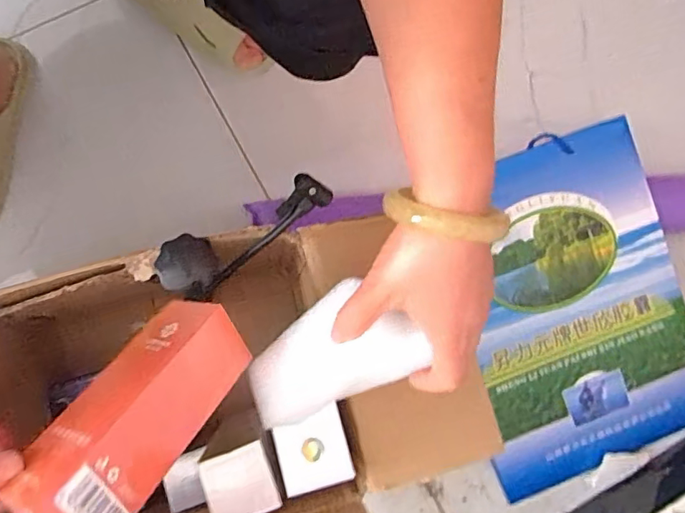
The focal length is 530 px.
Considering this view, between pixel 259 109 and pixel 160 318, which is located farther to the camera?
pixel 259 109

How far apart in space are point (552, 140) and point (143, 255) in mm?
436

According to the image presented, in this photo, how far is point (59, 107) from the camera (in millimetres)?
614

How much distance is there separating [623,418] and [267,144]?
496 mm

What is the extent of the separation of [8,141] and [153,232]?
198 mm

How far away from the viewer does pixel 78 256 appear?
599 millimetres

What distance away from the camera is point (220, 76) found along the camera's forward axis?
0.631m

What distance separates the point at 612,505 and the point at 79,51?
794mm

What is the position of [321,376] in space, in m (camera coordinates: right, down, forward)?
(-0.016, 0.078, 0.352)

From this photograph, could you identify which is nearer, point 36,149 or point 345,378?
point 345,378

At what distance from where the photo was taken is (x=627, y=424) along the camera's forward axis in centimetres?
60.5

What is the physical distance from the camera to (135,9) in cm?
63.2

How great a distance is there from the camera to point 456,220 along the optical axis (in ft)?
0.922

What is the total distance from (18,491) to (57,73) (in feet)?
1.701

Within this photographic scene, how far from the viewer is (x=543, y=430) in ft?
1.945

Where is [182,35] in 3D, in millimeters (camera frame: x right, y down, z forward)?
(-201, -276, 625)

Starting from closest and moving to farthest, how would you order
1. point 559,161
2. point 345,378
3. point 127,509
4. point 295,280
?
1. point 127,509
2. point 345,378
3. point 295,280
4. point 559,161

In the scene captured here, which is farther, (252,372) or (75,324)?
(75,324)

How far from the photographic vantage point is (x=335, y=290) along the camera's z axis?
1.132ft

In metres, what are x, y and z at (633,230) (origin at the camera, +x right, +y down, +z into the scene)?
(0.306, -0.030, 0.594)

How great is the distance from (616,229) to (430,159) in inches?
15.34

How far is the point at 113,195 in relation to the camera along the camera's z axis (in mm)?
629

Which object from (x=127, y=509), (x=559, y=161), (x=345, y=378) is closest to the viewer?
(x=127, y=509)
